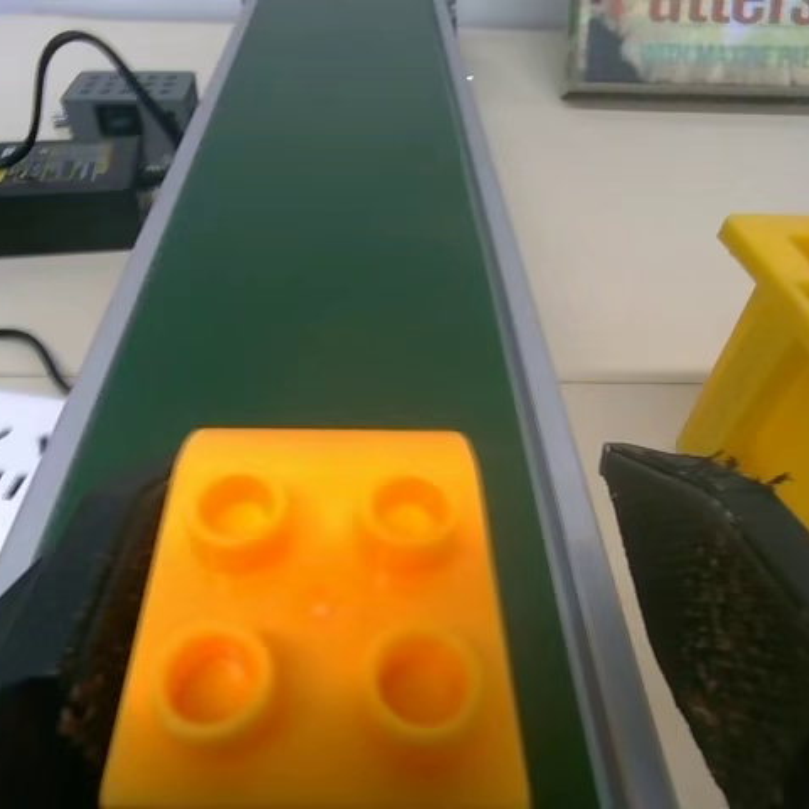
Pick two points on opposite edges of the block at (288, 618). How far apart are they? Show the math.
True size: about 3.6 cm
Endpoints: (140, 618), (499, 618)
Apparent size = 499 - 140 = 359 px
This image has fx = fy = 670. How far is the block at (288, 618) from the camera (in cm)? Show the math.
Depth = focal length * true size / apparent size = 670 * 3.6 / 359 = 6.7 cm
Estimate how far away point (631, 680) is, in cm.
9.1
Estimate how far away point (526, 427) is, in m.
0.125
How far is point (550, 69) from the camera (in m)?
0.469
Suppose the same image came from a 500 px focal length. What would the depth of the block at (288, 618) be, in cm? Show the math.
Depth = focal length * true size / apparent size = 500 * 3.6 / 359 = 5.0 cm
